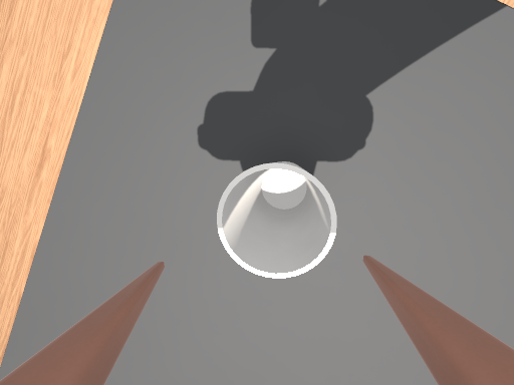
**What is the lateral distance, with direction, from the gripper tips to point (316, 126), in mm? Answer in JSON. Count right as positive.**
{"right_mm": 48}

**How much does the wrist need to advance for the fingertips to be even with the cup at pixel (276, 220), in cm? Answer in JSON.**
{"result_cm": 11.0}

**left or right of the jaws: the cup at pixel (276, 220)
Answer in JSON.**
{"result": "right"}

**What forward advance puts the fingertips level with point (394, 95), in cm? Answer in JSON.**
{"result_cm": 13.6}

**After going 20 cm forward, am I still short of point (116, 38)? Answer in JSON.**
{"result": false}

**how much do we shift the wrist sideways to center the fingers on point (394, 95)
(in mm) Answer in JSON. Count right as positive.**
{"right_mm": 109}

